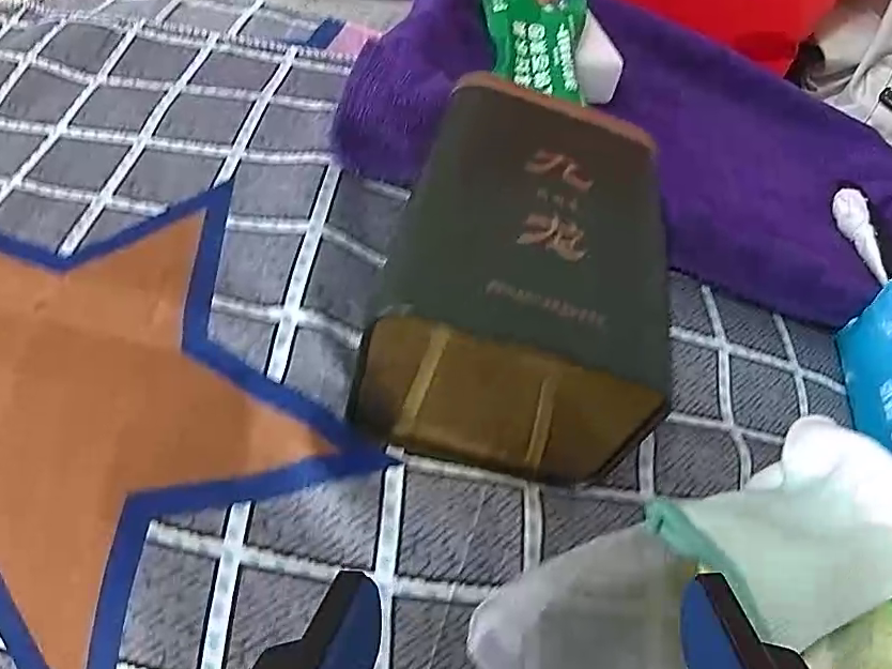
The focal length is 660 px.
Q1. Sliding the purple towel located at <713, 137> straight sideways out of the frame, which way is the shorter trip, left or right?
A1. right

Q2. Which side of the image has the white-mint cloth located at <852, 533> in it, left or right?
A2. right

